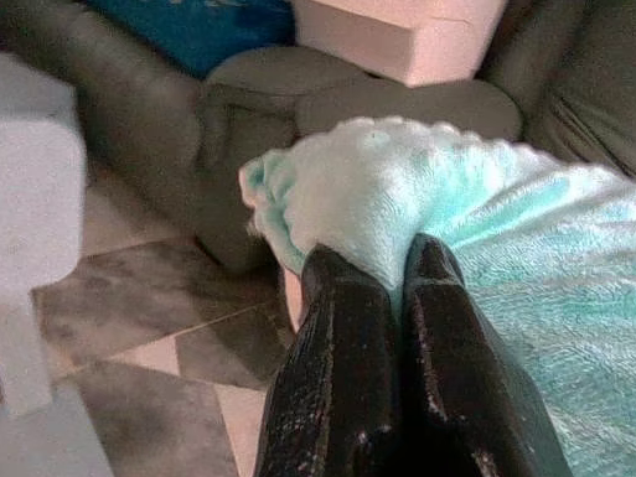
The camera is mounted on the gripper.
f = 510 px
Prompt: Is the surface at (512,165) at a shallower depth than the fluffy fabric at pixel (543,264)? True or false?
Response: False.

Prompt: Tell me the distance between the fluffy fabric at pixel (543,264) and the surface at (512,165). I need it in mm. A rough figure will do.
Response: 36 mm.

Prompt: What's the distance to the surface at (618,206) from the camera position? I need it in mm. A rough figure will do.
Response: 140 mm.

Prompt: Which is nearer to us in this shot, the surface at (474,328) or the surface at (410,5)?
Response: The surface at (474,328).

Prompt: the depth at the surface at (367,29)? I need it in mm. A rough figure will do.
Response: 932 mm.

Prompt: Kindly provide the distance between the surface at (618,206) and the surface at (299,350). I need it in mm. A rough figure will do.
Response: 116 mm.

